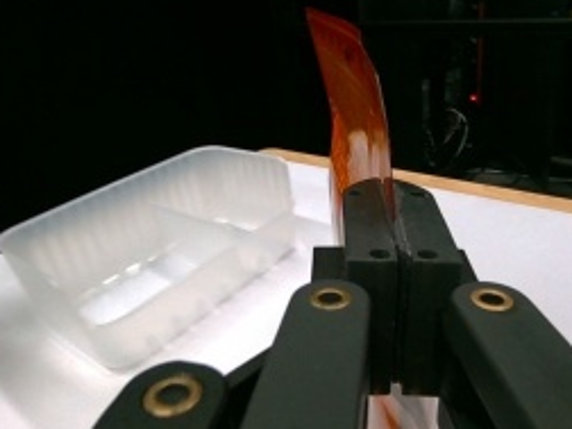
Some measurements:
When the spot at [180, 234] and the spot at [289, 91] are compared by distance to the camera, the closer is the spot at [180, 234].
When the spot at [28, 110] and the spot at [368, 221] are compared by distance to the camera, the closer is the spot at [368, 221].
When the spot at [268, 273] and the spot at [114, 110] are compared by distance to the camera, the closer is the spot at [268, 273].
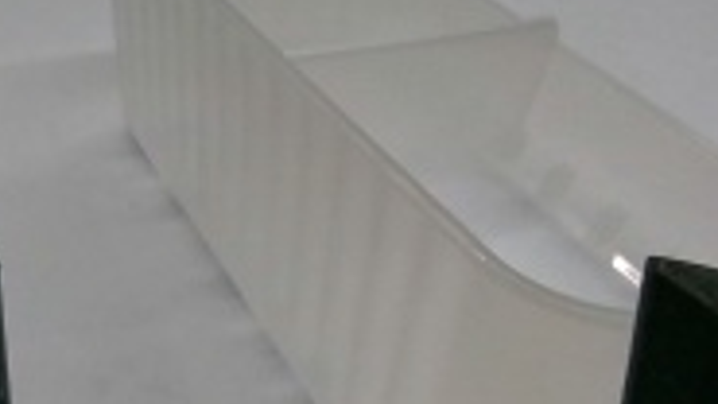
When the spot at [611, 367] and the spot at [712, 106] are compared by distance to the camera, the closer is the spot at [611, 367].
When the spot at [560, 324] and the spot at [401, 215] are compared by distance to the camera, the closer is the spot at [560, 324].
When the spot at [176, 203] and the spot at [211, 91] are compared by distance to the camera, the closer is the spot at [211, 91].
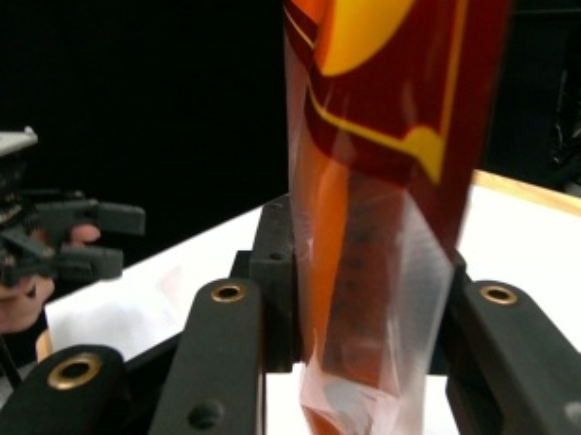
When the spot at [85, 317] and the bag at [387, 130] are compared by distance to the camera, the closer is the bag at [387, 130].
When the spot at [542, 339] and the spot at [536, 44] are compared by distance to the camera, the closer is the spot at [542, 339].
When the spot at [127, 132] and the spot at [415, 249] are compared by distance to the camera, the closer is the spot at [415, 249].
